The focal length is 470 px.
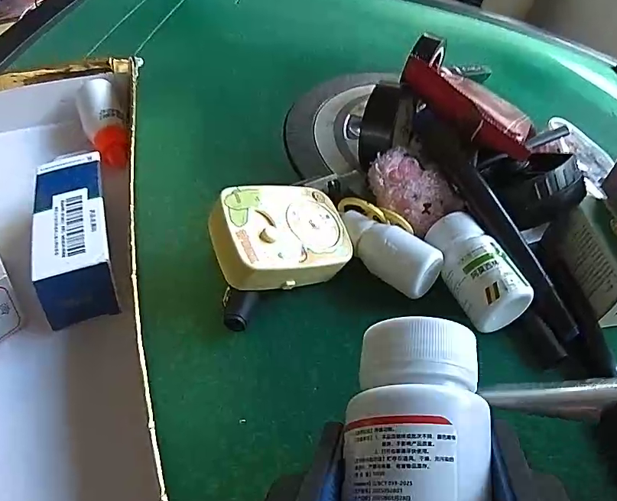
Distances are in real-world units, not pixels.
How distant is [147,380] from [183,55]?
30.2cm

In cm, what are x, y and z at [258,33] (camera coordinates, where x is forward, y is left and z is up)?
(42.9, 5.8, 21.3)

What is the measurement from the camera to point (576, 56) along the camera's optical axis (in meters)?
0.618

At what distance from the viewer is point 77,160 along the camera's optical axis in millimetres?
211

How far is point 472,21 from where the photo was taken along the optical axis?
23.21 inches

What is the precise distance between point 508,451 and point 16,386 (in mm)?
187

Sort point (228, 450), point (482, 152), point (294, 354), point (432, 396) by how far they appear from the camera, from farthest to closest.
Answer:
point (482, 152), point (294, 354), point (228, 450), point (432, 396)

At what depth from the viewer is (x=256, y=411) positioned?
7.21 inches

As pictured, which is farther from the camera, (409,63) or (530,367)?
(409,63)

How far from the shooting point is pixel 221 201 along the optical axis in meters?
0.216

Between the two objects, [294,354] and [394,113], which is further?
[394,113]

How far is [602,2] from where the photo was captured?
1369mm

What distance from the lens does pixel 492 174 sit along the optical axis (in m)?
0.256

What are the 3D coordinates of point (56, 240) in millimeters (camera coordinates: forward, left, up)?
(178, 107, 8)

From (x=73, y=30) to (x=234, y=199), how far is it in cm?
35.7

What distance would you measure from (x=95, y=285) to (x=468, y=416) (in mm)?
154

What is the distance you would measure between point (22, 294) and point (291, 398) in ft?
0.457

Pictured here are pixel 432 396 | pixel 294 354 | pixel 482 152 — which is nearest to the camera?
pixel 432 396

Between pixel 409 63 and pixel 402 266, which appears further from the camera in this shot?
pixel 409 63

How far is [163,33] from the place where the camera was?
411 millimetres

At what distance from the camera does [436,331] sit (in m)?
0.112

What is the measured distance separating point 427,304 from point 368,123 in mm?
118

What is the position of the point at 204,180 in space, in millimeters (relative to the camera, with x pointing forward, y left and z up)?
(273, 62, 42)
